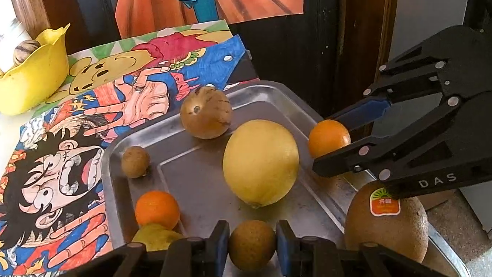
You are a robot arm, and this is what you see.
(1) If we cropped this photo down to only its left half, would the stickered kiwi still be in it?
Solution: no
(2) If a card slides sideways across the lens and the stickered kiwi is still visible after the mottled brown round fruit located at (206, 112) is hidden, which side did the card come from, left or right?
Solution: left
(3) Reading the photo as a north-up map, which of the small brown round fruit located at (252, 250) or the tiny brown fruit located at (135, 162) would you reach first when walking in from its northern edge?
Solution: the tiny brown fruit
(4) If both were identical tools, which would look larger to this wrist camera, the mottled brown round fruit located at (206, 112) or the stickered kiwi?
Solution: the stickered kiwi
